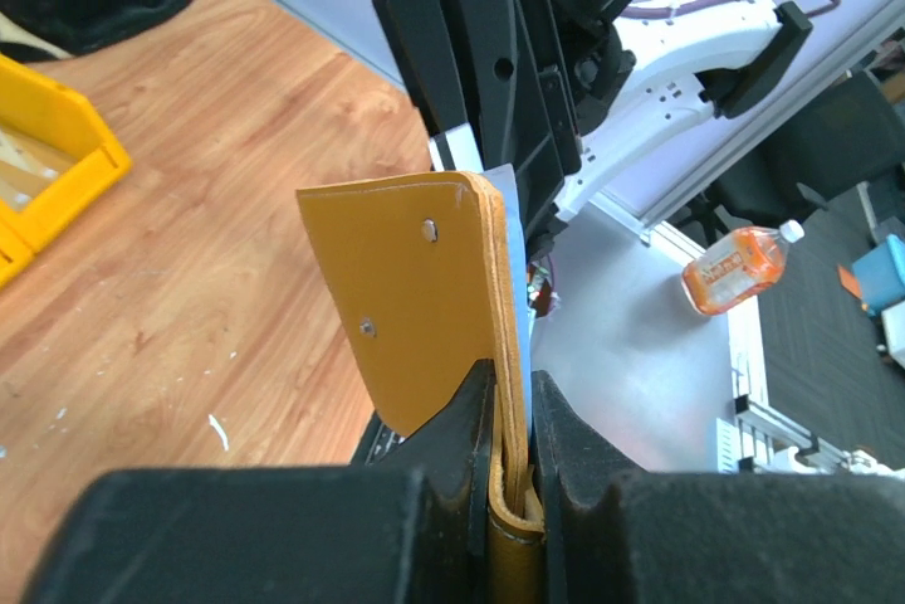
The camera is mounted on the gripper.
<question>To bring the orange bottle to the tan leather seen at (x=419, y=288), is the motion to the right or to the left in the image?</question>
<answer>left</answer>
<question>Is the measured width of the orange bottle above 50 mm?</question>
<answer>yes</answer>
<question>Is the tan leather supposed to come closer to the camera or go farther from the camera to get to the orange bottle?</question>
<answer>farther</answer>
